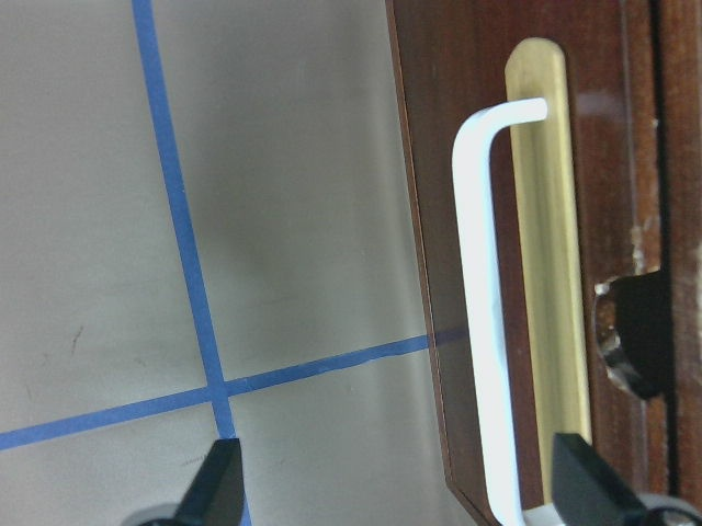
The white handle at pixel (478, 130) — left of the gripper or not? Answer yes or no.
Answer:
no
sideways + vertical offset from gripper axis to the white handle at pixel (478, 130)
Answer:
right by 2.8 centimeters, up by 10.0 centimeters
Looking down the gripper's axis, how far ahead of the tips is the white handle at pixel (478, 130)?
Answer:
1.7 centimeters
